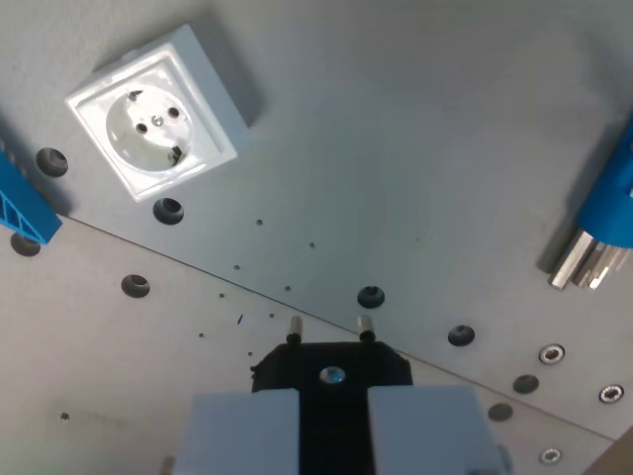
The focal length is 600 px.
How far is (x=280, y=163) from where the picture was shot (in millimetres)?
350

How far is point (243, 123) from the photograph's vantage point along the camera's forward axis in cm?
33.6

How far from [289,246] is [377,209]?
0.059m

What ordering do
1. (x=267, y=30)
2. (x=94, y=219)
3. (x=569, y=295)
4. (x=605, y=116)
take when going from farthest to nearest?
(x=569, y=295)
(x=94, y=219)
(x=605, y=116)
(x=267, y=30)

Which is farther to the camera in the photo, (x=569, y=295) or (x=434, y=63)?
(x=569, y=295)

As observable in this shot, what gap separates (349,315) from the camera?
1.314 ft

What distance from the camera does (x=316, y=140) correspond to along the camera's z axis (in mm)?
343

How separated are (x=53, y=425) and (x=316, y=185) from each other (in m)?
0.267

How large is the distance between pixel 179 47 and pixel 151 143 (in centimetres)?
5.1

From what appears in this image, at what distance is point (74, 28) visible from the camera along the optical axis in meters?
0.316

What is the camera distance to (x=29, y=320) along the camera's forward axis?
15.82 inches

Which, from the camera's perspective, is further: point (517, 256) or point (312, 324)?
point (312, 324)

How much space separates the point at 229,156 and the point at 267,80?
5.5 centimetres

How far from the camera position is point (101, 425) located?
1.461ft

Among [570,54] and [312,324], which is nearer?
[570,54]

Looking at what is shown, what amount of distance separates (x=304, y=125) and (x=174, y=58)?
86mm

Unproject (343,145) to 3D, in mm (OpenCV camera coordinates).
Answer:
(17, -56, 345)

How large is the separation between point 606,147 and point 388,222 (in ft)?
0.424

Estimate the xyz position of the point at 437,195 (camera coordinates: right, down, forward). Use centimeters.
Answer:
(7.3, -3.0, 36.0)

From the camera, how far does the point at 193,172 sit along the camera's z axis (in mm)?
301

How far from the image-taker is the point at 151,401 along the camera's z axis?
435mm

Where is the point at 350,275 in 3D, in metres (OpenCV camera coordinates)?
(0.023, 0.019, 0.386)

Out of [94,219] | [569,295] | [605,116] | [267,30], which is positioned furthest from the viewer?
[569,295]
